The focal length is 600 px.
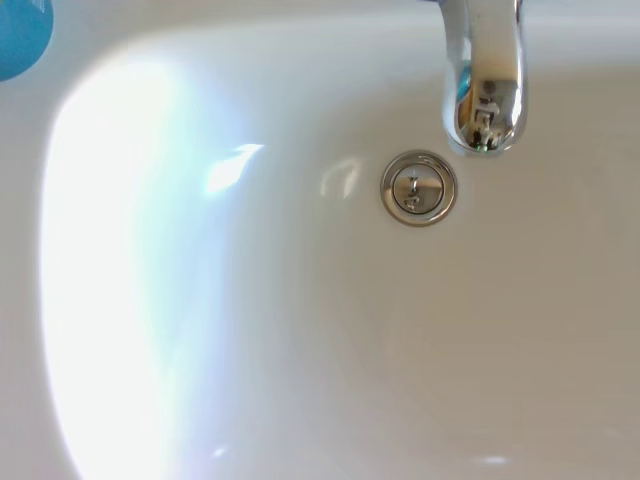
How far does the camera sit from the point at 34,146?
11.21 inches

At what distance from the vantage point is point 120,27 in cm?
28.3

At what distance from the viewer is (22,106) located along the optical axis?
11.23 inches

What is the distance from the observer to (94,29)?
28.5cm

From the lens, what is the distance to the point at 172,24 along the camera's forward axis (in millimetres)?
282

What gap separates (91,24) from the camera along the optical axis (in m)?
0.285

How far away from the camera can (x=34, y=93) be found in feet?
0.936

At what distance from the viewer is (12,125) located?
285 millimetres
